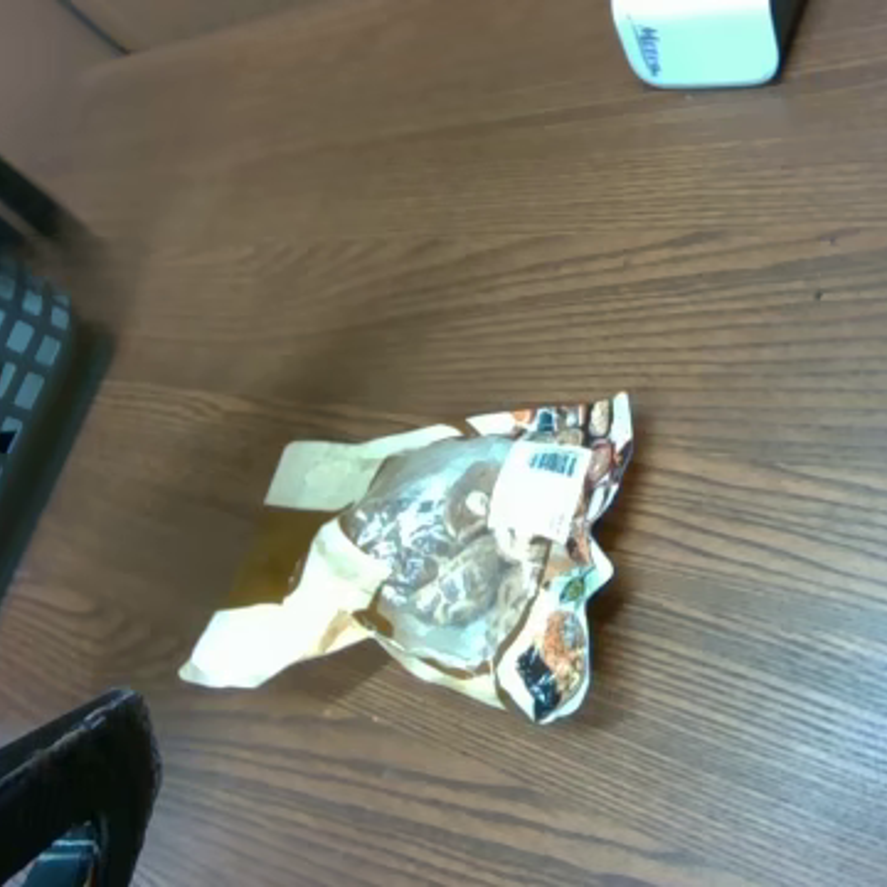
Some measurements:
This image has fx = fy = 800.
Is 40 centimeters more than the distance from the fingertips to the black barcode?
yep
